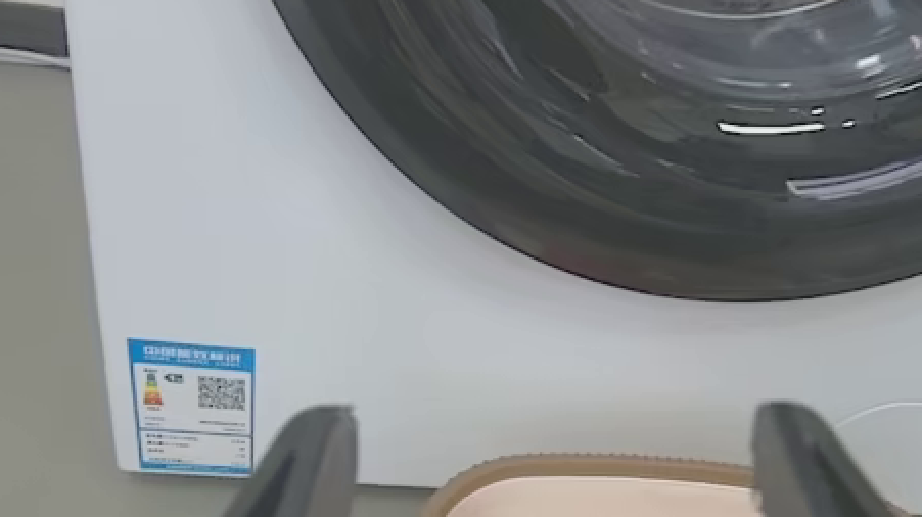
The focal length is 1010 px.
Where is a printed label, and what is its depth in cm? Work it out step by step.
Position in the image: (189, 381)
Opposite edges: (135, 407), (252, 407)
Apparent size = 252 - 135 = 117 px
Physical size ≈ 7.1 cm
Depth = focal length · physical size / apparent size = 1010 · 7.1 / 117 = 61.3 cm
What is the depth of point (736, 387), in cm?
64.1
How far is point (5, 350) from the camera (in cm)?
73.4
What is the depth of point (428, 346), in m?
0.596
